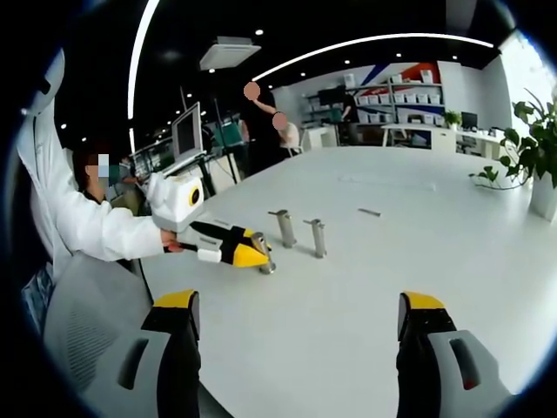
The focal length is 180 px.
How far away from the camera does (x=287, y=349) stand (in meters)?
0.15

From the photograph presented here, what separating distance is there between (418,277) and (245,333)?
22.8 centimetres

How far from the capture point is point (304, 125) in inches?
213.04

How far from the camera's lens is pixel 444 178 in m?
0.43

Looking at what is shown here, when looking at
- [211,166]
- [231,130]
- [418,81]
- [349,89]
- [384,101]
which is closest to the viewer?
[231,130]

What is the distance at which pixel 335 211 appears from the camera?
393 mm

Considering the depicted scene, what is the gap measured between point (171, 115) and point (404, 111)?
6.51m

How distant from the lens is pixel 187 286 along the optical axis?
0.26m

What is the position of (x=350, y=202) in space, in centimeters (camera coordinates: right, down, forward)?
(14.0, -2.4, 41.3)

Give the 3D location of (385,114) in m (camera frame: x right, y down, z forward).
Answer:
(2.794, -2.890, 4.339)

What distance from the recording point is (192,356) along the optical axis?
0.06m

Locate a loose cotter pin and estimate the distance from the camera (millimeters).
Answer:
(369, 212), 359 millimeters

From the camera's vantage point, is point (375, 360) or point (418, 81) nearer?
point (375, 360)

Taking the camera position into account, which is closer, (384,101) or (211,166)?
(211,166)

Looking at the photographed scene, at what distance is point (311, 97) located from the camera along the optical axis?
16.578 ft

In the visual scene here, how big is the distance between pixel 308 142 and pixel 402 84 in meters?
3.56

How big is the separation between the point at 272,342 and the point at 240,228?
0.17m

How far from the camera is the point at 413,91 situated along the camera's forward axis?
3378 millimetres
